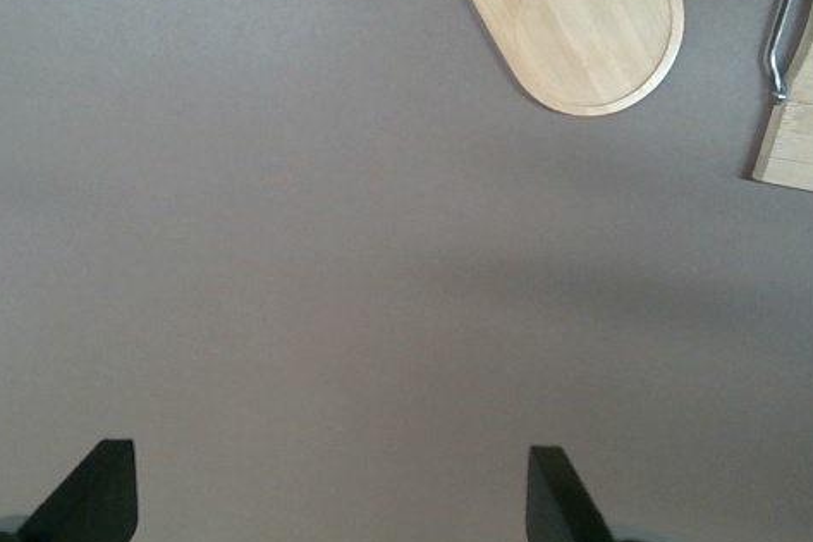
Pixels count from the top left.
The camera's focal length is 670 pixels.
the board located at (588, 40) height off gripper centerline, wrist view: 7.0 inches up
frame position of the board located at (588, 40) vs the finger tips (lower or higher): Higher
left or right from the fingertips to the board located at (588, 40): Right
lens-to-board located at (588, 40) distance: 20.3 inches
